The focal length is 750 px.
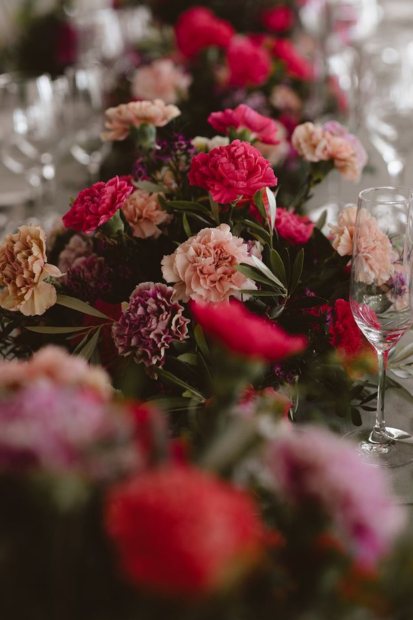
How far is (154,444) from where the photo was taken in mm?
402

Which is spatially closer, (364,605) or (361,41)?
(364,605)

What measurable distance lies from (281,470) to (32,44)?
2376mm

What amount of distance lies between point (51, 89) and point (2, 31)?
1.52 metres

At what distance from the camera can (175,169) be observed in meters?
1.01

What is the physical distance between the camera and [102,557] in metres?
0.38

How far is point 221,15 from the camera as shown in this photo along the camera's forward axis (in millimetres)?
2245

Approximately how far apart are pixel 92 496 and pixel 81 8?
2.80m

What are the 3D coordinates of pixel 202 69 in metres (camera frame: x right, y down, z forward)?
(-0.01, -0.59, 1.81)

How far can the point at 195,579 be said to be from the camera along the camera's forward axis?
0.32 m

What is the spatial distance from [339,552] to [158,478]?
0.12 metres

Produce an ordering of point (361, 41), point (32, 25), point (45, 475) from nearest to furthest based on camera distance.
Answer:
1. point (45, 475)
2. point (361, 41)
3. point (32, 25)

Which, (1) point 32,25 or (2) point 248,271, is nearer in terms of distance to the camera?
(2) point 248,271

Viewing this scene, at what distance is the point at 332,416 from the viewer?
902 millimetres

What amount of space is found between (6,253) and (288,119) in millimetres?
1086

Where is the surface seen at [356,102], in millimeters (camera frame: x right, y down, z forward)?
(340, -470, 1694)

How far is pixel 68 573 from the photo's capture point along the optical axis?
37 centimetres

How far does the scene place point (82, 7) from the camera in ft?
9.46

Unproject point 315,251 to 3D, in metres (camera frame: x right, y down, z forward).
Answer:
(0.14, -0.07, 0.95)

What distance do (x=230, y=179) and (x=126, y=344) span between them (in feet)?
0.70

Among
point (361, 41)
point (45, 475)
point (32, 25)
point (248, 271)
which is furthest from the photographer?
point (32, 25)

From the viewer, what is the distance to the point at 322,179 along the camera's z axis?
109 cm

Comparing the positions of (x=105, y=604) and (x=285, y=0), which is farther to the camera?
(x=285, y=0)
